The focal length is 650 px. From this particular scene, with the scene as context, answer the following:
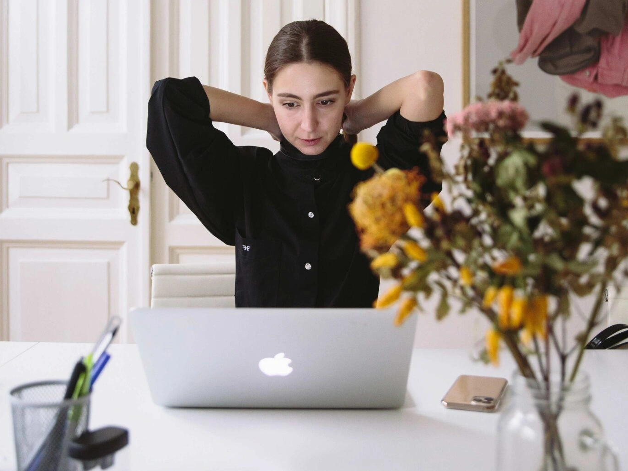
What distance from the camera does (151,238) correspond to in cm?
267

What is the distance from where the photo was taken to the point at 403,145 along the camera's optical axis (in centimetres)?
149

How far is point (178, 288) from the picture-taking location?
68.4 inches

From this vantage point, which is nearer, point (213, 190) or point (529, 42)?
point (213, 190)

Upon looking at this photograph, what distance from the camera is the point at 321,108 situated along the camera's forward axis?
141 cm

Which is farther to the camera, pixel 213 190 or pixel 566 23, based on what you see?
pixel 566 23

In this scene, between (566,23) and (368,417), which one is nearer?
(368,417)

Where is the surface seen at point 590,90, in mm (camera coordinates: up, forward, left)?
(566, 2520, -1077)

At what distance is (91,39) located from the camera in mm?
2660

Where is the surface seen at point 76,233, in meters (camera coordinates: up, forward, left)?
(0.01, 2.69, 0.97)

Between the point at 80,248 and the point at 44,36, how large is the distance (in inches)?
34.3

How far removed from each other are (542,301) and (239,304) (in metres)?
1.20

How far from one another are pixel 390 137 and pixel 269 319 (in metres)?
0.78

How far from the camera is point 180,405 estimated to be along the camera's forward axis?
979 millimetres

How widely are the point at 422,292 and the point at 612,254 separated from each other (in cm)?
15

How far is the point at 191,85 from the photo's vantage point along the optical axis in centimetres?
152

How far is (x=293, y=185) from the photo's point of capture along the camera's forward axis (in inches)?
62.4

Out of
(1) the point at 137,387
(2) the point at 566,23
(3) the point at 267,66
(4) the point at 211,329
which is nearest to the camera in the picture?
(4) the point at 211,329

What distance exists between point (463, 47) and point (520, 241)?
2.21 meters

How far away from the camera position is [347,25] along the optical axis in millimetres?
2563

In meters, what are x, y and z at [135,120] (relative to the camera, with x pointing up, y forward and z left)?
(0.46, 2.64, 0.72)

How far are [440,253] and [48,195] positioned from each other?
2486mm

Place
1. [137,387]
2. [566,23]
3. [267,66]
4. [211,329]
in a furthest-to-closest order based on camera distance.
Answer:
[566,23] → [267,66] → [137,387] → [211,329]
